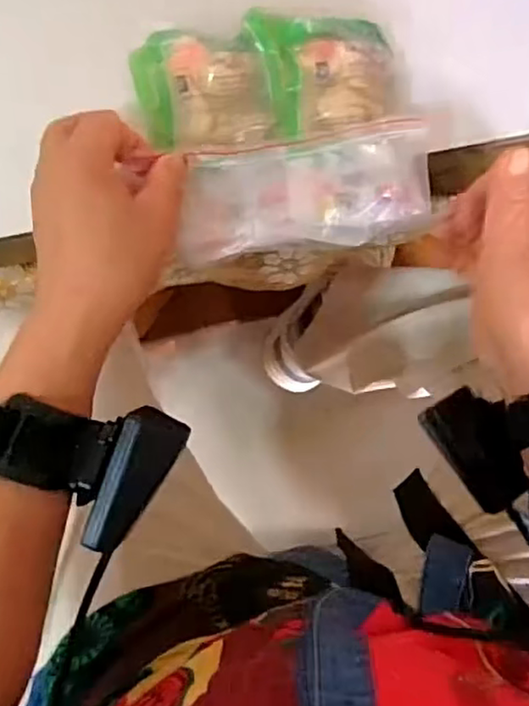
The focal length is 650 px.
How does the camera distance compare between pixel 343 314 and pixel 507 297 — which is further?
pixel 343 314

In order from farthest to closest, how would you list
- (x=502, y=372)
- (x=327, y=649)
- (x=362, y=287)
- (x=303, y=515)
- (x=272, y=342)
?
(x=303, y=515) → (x=272, y=342) → (x=362, y=287) → (x=502, y=372) → (x=327, y=649)

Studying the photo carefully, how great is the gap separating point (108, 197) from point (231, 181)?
8.4 cm

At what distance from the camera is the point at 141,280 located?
32.0cm

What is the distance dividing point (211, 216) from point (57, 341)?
0.406ft

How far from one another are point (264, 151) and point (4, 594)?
0.26 meters

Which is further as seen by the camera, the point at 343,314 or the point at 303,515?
the point at 303,515

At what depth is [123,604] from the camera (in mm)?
412

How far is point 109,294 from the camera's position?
0.31 metres

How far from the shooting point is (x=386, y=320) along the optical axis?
636 mm

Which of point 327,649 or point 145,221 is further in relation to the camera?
point 145,221

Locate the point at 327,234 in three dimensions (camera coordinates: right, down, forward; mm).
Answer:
(35, -66, 359)

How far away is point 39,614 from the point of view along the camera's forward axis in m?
0.31

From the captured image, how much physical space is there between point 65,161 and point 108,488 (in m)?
0.16

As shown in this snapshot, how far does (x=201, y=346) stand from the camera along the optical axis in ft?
2.84

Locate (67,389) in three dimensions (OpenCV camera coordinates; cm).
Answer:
(-8.9, 1.6, 29.9)

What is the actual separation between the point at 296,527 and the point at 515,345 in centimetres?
56.2

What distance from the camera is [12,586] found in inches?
11.67

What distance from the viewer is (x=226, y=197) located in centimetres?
37.4

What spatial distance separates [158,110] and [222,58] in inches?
1.86

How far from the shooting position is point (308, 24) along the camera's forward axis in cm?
38.0

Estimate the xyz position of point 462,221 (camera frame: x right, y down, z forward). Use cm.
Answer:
(11.4, -7.6, 37.2)

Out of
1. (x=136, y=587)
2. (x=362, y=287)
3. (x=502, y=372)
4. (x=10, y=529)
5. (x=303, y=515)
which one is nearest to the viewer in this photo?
(x=10, y=529)
